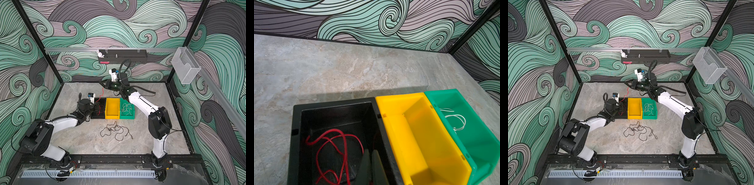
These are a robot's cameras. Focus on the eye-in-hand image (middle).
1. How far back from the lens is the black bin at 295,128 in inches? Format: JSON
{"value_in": 5}
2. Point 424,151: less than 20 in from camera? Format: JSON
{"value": true}
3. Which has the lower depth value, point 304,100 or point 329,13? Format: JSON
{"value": "point 304,100"}
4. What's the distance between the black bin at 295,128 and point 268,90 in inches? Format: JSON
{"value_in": 6}
